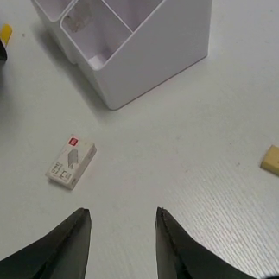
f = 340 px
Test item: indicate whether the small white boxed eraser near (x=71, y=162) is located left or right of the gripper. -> left
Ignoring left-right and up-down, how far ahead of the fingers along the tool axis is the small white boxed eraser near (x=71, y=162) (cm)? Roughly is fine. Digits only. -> 16
